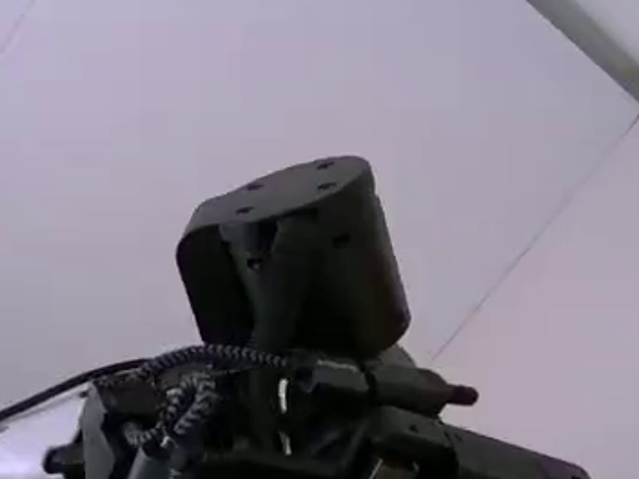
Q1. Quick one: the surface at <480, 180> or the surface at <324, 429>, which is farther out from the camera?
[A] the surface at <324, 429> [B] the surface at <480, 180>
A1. B

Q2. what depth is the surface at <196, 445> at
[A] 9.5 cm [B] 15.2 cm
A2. B

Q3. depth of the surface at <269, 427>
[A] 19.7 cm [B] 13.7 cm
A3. A

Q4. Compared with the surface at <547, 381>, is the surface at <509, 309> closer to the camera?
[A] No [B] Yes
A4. A

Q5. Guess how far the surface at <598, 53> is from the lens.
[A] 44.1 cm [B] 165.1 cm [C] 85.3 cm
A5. C

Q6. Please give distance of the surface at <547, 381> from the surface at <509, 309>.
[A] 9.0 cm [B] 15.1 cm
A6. B

